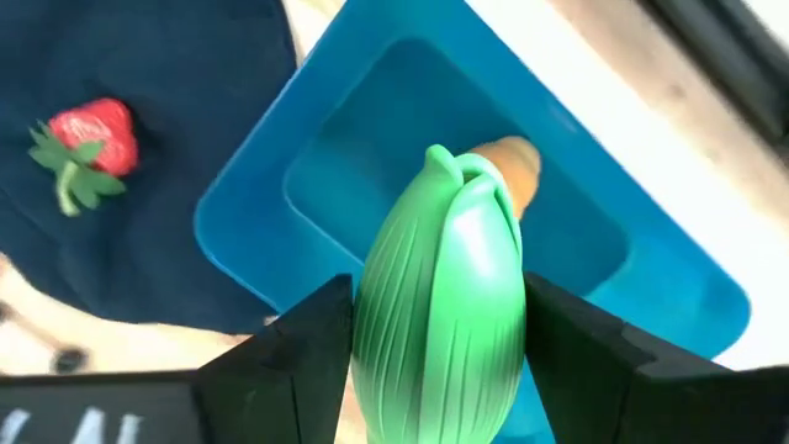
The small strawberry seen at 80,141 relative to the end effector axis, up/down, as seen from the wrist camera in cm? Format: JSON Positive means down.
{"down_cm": -3.0}

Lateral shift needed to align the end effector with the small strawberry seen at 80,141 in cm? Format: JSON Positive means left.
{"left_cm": 14.5}

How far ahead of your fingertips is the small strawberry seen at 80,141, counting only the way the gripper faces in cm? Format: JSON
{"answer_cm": 7.1}

